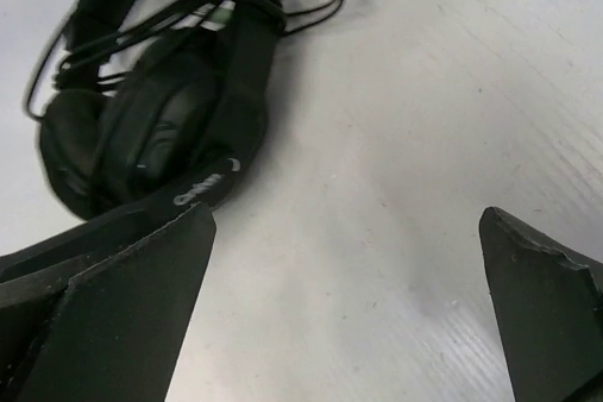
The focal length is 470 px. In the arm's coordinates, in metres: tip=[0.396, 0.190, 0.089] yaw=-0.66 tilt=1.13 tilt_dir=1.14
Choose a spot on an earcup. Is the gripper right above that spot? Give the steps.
Earcup: pixel (68, 136)
Where the gripper would land: (419, 229)
Offset right in the picture ~ -0.176 m
Offset up in the picture ~ 0.049 m
Picture right, in the arm's axes = (cos(yaw), sin(yaw)) = (cos(-0.66), sin(-0.66)) = (0.790, -0.613)
Picture up, in the arm's axes = (-sin(yaw), cos(yaw)) = (0.613, 0.790)
Move = offset right * picture right + offset up * picture up = -0.176 * (0.790, -0.613) + 0.049 * (0.613, 0.790) = (-0.109, 0.147) m
Goal = tip + move = (0.396, 0.190) + (-0.109, 0.147) = (0.287, 0.337) m
Distance to move = sqrt((-0.109)**2 + 0.147**2) = 0.183 m
Lined up (within 0.02 m)? 0.183 >= 0.02, so no
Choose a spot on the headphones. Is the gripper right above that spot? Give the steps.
Headphones: pixel (159, 136)
Where the gripper would land: (419, 229)
Offset right in the picture ~ -0.100 m
Offset up in the picture ~ 0.039 m
Picture right, in the arm's axes = (cos(yaw), sin(yaw)) = (cos(-0.66), sin(-0.66)) = (0.790, -0.613)
Picture up, in the arm's axes = (-sin(yaw), cos(yaw)) = (0.613, 0.790)
Move = offset right * picture right + offset up * picture up = -0.100 * (0.790, -0.613) + 0.039 * (0.613, 0.790) = (-0.055, 0.092) m
Goal = tip + move = (0.396, 0.190) + (-0.055, 0.092) = (0.341, 0.282) m
Distance to move = sqrt((-0.055)**2 + 0.092**2) = 0.107 m
Lined up (within 0.02 m)? 0.107 >= 0.02, so no
